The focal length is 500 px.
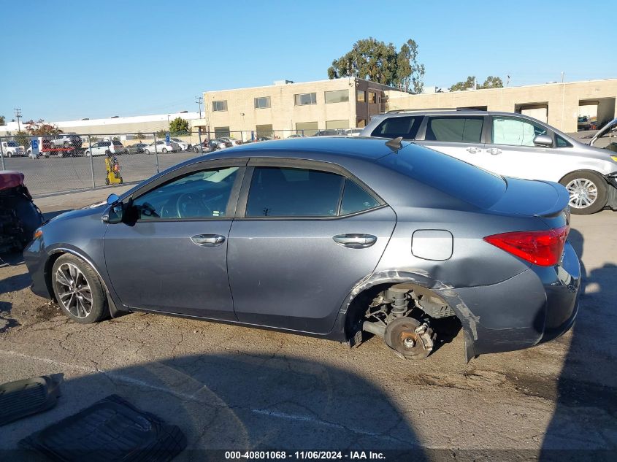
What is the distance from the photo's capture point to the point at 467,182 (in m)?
3.69

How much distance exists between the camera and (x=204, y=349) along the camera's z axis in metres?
3.99

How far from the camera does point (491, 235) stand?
122 inches

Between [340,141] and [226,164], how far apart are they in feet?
3.17

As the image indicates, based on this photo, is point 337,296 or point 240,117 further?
point 240,117

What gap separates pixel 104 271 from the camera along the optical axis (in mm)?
4246

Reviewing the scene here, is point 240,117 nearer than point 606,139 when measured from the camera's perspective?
No

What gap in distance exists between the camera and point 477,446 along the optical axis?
8.90 ft

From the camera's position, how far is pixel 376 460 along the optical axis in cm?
263

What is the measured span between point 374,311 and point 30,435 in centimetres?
234

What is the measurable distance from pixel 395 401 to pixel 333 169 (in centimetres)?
162

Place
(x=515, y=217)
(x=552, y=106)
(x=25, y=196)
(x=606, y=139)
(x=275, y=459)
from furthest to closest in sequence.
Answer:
(x=552, y=106) → (x=606, y=139) → (x=25, y=196) → (x=515, y=217) → (x=275, y=459)

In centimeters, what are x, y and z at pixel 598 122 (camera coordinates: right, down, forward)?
(3154, -1184, 5425)

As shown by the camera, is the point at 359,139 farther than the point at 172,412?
Yes

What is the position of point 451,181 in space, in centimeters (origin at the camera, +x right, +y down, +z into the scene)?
(103, -36, 359)

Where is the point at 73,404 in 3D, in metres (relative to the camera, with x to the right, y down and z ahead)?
(-1.53, 1.13, 3.24)

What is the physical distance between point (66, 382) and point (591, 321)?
415cm

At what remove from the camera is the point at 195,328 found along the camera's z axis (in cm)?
442

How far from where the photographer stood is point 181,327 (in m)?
4.45

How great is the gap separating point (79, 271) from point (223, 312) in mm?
1541

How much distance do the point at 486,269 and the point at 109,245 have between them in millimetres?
2981

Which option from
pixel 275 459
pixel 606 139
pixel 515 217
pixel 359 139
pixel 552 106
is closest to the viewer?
pixel 275 459

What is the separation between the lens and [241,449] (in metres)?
2.76
